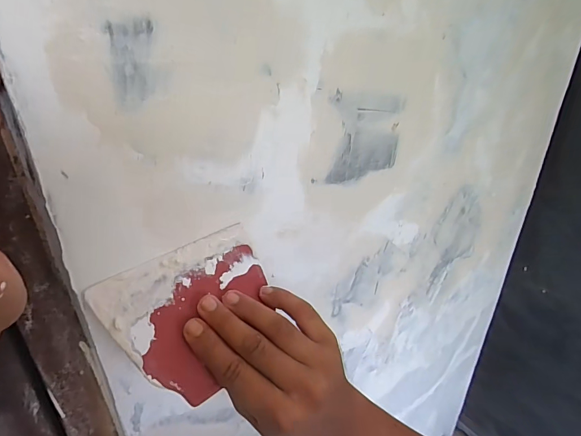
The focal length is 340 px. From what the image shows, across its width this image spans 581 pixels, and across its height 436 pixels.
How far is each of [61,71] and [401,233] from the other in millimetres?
418

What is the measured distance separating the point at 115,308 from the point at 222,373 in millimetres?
86

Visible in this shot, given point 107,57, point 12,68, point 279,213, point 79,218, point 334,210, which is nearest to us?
point 12,68

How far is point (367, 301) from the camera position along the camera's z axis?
1.577ft

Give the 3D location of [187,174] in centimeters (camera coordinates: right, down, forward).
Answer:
(-7.6, -3.2, 25.6)

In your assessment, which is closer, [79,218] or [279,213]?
[79,218]

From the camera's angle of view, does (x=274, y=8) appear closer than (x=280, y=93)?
Yes

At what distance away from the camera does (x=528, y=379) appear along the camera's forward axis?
1.144 meters

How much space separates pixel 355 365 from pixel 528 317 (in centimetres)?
79.7

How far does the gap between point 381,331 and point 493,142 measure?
352 mm

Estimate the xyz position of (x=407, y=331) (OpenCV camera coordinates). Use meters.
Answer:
(0.205, 0.198, 0.604)

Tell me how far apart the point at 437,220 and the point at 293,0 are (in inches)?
15.73

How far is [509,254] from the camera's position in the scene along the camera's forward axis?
31.67 inches

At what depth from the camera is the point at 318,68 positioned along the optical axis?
0.979 feet

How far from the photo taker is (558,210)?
0.939 metres

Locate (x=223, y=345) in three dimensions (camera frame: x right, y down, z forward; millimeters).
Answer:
(-45, 87, 233)

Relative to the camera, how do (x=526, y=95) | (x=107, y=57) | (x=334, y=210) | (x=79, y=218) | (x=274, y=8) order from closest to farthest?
(x=107, y=57) → (x=79, y=218) → (x=274, y=8) → (x=334, y=210) → (x=526, y=95)

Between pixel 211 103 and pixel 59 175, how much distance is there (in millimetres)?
108

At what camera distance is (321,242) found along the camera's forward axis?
37.7cm

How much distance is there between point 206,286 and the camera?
265mm

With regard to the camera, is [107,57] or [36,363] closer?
[107,57]

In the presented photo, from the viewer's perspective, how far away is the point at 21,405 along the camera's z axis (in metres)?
0.268

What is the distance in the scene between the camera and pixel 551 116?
0.658 meters
